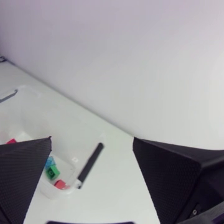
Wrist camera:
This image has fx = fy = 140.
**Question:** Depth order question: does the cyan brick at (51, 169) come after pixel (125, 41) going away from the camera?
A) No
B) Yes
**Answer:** A

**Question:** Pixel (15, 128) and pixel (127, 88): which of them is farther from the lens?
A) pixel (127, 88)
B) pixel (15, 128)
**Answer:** A

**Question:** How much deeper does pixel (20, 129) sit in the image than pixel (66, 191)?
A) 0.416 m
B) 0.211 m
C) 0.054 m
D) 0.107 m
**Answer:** B

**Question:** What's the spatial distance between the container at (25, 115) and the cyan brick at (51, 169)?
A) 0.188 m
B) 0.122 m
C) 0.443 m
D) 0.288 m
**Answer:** A

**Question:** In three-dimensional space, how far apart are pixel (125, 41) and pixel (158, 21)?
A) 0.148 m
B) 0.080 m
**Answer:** A

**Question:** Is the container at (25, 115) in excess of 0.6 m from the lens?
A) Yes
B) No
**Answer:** B

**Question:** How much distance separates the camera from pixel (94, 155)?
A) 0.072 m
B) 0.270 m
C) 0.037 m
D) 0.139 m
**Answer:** B

